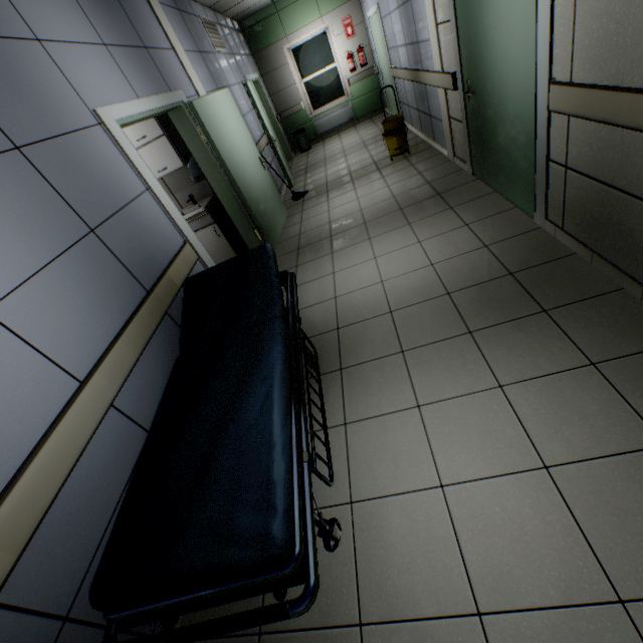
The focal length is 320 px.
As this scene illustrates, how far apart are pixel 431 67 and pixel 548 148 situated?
117 inches

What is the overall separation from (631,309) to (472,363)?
983mm

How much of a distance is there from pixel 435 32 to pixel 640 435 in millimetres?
4601

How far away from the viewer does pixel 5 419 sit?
128 cm

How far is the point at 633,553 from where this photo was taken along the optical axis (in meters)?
1.25

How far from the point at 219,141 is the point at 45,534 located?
13.8ft

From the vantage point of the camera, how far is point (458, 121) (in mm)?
4094

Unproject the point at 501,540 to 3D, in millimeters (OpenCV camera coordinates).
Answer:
(803, 973, 1432)

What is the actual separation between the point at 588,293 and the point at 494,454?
4.47ft

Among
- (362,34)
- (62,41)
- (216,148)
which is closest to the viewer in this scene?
(62,41)

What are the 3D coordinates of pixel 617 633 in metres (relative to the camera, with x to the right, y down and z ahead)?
(1.04, 1.10, 1.13)

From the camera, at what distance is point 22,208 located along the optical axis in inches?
62.9

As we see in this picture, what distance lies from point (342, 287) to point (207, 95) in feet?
10.1

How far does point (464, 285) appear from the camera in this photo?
2723mm

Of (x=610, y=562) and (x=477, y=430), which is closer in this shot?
(x=610, y=562)

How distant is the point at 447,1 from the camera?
3.33 meters

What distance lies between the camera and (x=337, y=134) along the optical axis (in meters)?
9.82

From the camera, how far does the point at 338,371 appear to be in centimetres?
257

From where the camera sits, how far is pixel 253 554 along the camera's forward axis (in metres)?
1.00

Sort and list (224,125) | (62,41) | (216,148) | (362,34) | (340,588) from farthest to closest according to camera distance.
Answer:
(362,34) → (224,125) → (216,148) → (62,41) → (340,588)

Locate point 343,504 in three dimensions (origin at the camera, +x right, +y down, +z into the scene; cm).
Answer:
(12, 103, 181)

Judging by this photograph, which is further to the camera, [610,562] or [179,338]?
[179,338]

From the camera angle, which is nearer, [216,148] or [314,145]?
[216,148]
